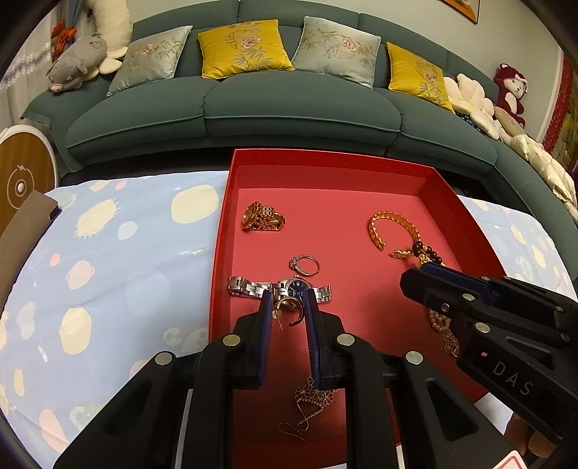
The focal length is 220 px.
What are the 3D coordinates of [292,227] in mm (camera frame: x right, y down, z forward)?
(2, -14, 206)

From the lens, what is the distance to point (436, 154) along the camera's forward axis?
733mm

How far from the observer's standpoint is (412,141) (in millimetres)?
708

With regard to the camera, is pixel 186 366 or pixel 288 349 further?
pixel 288 349

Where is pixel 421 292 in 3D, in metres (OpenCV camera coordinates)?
(0.075, 0.029, 0.111)

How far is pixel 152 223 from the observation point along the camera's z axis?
0.635 feet

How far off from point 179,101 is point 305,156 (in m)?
0.67

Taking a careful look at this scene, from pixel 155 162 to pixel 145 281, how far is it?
1060mm

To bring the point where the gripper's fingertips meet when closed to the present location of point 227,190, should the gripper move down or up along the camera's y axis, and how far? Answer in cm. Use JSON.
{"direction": "up", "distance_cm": 7.3}

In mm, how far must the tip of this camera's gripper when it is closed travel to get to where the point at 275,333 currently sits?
32

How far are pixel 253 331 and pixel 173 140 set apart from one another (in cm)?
82.1

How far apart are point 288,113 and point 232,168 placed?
572 millimetres

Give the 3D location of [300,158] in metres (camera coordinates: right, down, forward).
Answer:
(0.010, -0.085, 0.215)

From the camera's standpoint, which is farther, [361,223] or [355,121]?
[355,121]

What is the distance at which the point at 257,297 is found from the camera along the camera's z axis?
0.15m

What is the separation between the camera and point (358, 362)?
0.07 meters

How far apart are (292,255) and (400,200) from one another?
16.3 cm

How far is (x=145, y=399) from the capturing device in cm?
4.7

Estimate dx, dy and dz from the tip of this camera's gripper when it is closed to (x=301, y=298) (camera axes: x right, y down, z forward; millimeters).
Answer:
(8, 3, 18)

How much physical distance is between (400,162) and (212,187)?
0.707 ft

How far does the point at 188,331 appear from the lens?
5.37 inches

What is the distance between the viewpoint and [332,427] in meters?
0.10

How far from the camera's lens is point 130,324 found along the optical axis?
130mm

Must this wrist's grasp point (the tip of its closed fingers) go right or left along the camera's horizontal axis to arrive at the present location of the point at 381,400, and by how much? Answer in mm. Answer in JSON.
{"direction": "right", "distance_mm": 26}

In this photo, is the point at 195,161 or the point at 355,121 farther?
the point at 195,161

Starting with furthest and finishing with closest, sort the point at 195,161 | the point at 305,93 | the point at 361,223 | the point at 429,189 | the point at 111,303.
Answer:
1. the point at 195,161
2. the point at 305,93
3. the point at 429,189
4. the point at 361,223
5. the point at 111,303

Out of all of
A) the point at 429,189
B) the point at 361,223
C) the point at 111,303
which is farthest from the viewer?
the point at 429,189
